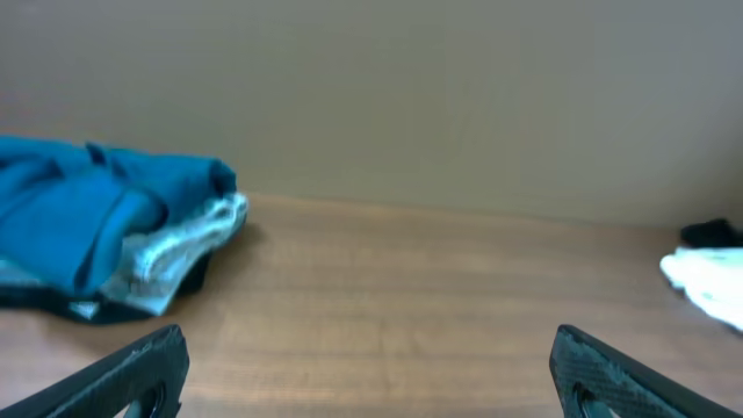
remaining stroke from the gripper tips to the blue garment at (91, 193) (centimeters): 23
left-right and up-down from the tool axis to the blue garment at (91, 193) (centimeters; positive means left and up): +25, -6
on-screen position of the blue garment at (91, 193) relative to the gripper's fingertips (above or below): above
